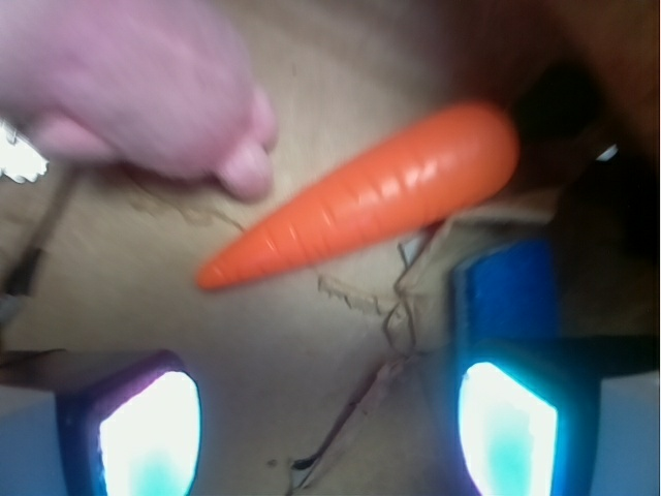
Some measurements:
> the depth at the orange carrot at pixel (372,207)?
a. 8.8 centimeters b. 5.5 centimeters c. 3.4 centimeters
a
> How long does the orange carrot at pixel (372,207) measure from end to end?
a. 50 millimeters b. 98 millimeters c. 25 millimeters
b
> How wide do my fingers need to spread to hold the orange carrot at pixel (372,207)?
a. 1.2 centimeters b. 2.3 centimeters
b
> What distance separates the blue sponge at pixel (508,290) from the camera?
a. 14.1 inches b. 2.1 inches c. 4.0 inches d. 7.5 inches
c
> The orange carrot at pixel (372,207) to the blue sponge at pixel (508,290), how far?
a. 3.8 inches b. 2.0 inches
b
